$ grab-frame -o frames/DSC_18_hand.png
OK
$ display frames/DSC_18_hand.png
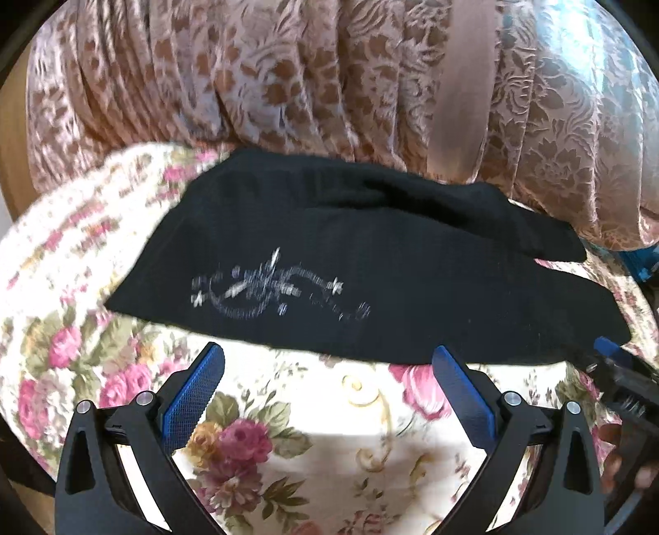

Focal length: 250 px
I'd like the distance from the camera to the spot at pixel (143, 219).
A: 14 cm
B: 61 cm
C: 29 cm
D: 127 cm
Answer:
C
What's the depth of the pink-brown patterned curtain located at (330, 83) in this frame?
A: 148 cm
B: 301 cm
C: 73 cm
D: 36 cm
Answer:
D
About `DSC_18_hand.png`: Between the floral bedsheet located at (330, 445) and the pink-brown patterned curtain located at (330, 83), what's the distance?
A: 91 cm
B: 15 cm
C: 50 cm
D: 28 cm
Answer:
C
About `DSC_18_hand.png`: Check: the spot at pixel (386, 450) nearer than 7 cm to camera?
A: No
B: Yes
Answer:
A
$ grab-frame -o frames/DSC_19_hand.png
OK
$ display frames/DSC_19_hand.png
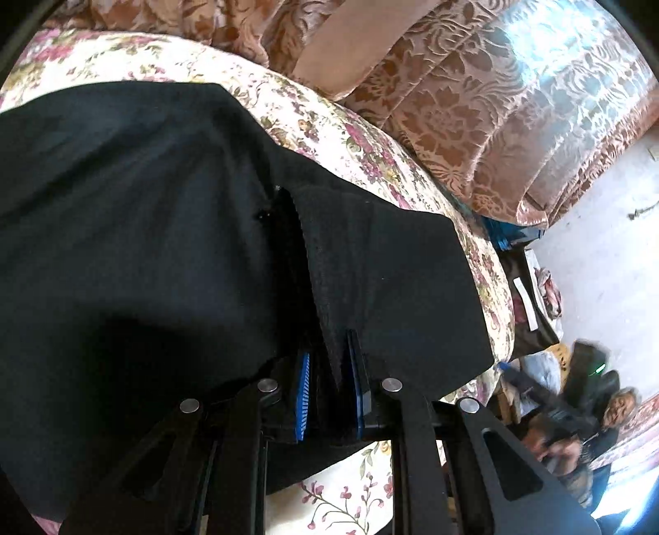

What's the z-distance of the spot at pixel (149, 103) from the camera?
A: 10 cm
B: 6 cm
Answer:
A
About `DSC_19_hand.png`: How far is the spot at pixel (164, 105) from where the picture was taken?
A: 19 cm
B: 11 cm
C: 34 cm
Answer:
B
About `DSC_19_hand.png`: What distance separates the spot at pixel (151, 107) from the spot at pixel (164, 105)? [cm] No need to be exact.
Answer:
1 cm
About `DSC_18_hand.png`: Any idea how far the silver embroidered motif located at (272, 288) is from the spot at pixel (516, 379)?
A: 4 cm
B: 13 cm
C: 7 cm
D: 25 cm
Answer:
D
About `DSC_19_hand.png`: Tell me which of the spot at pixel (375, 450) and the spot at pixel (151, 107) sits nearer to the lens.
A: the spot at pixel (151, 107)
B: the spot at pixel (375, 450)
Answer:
A
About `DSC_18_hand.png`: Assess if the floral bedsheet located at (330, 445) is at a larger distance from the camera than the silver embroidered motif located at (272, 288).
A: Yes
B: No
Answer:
B
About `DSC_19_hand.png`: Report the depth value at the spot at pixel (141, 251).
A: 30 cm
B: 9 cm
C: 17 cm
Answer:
B
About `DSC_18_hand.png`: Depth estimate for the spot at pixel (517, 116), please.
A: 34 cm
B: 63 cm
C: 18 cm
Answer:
A
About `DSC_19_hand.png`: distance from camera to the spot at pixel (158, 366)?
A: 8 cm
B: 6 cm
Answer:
A
